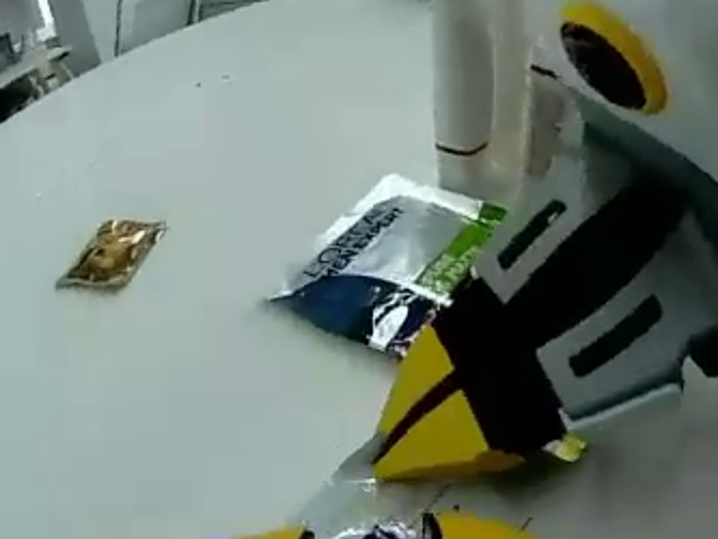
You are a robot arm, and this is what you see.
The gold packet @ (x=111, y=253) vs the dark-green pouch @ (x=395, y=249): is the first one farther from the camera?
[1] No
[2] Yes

2

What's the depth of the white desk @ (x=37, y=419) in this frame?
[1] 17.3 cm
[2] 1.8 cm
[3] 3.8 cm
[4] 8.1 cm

1

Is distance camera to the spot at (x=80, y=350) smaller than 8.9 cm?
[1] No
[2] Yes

1

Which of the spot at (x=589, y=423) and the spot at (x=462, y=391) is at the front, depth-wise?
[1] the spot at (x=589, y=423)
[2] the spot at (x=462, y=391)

1

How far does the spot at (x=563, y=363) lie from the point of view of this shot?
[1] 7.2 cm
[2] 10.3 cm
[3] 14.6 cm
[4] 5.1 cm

2

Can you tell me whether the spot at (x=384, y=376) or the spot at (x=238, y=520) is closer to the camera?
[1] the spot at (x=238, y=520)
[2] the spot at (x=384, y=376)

1

